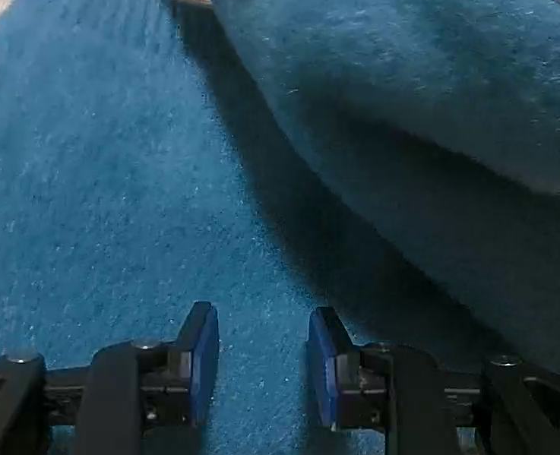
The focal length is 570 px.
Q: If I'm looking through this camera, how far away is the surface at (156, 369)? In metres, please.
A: About 0.104 metres from the camera.
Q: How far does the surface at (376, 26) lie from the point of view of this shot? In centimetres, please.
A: It's about 13.5 centimetres away.
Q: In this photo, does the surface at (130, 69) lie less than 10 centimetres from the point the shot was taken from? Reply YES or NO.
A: NO
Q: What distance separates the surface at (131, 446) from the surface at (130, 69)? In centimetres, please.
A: Around 19.0 centimetres.
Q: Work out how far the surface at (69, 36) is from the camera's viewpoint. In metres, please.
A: Its depth is about 0.234 metres.
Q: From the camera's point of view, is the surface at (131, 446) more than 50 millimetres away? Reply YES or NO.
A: YES
